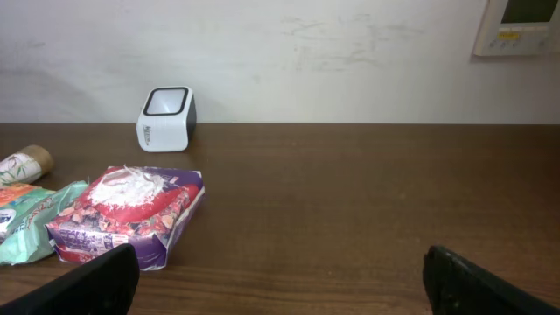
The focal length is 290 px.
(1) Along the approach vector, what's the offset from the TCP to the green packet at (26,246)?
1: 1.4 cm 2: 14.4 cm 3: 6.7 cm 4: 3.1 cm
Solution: 2
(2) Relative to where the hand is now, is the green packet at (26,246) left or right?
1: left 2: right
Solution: 1
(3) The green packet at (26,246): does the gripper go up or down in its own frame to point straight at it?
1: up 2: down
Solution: 2
